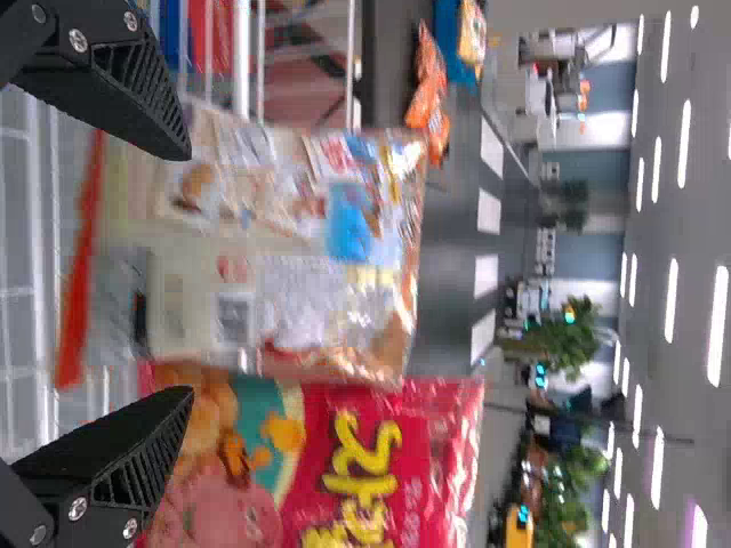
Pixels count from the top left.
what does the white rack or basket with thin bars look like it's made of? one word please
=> metal
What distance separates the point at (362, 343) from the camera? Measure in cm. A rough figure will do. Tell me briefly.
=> Close to 27 centimeters.
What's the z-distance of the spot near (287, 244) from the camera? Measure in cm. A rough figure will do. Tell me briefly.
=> Roughly 23 centimeters from the viewpoint.
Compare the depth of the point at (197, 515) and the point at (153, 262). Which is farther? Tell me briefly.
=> Looks like the point at (197, 515).
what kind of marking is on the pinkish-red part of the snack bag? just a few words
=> big yellow korean lettering
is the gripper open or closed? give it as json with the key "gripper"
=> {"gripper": "open"}
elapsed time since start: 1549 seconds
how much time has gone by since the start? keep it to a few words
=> 1549 seconds
